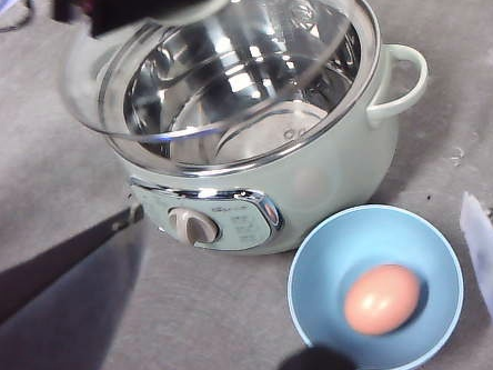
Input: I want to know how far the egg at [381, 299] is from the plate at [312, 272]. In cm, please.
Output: About 5.6 cm apart.
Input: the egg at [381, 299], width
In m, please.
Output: Just about 0.058 m.
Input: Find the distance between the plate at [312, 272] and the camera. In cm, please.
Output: That's 38.1 cm.
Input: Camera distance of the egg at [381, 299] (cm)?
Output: Roughly 35.4 cm.
